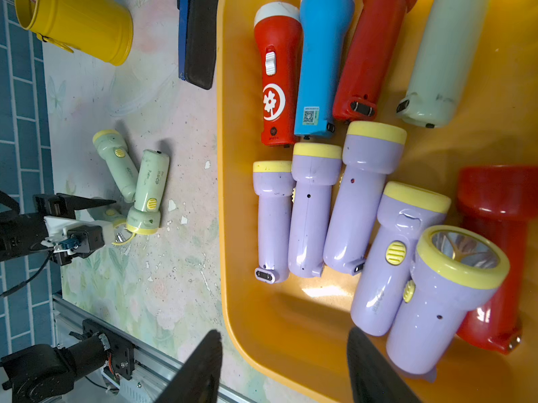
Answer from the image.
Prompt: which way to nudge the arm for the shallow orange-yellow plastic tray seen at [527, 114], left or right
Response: Right

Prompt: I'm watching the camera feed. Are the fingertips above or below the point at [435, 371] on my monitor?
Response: Above

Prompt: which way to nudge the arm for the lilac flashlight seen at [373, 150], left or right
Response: Right

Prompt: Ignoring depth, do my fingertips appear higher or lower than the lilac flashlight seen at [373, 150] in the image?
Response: Lower

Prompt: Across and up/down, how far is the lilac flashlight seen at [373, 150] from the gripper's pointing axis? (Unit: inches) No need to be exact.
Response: Right 3 in; up 2 in

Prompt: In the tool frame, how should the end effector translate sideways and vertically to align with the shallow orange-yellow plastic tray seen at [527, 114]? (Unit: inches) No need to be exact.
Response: Right 7 in; up 3 in

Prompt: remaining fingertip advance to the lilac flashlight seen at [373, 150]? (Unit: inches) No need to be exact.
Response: 4 in

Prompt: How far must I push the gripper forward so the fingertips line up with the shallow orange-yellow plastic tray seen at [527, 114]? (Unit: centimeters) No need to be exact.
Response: 12 cm

